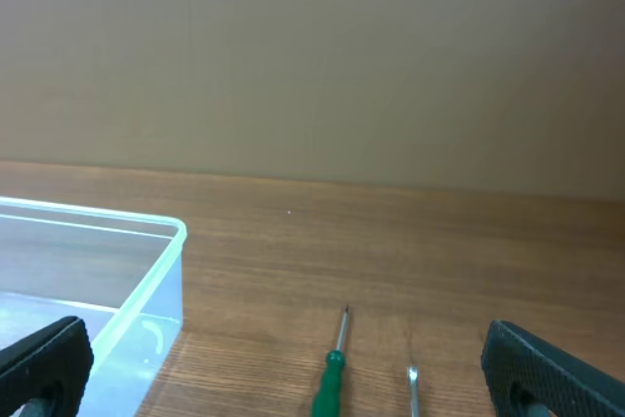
Turning the image 90 degrees clockwise, in which half would the container at (6, 262) land, bottom or top?
A: bottom B: top
Answer: B
If a hook dragged the container at (6, 262) horizontally until it reached the nearer side edge of the picture, would it move right or left?
A: left B: right
Answer: A
